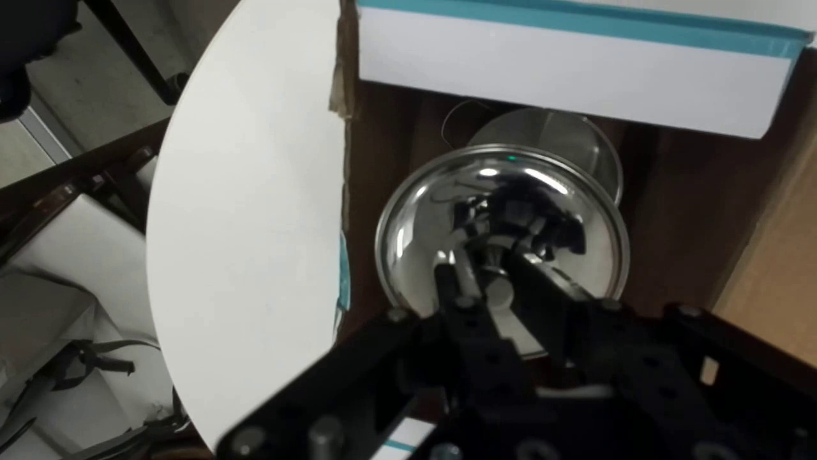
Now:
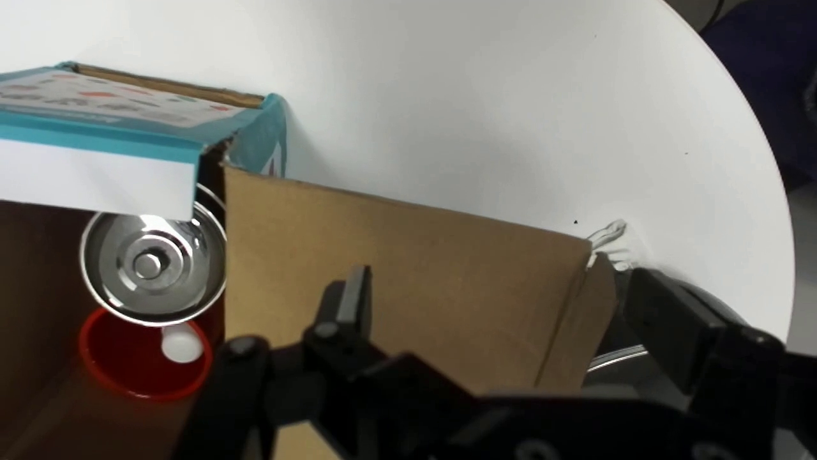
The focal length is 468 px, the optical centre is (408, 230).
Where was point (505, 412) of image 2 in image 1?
on the gripper
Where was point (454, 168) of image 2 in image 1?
out of view
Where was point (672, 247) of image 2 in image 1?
out of view
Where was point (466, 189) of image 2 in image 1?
out of view
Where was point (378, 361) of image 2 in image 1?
on the gripper
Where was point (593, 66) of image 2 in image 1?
out of view
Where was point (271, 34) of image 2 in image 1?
out of view
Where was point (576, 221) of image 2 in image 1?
out of view
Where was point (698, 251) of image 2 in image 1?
out of view
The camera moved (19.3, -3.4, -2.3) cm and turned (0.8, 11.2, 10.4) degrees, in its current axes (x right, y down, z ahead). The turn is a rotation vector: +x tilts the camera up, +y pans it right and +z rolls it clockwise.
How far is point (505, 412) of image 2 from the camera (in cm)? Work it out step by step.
Match in image 1: it moves with the camera, so can't triangulate
Estimated depth ≈ 8.1 cm
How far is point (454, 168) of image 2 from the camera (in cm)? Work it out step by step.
Match in image 1: out of view, so can't triangulate
Estimated depth ≈ 39.0 cm
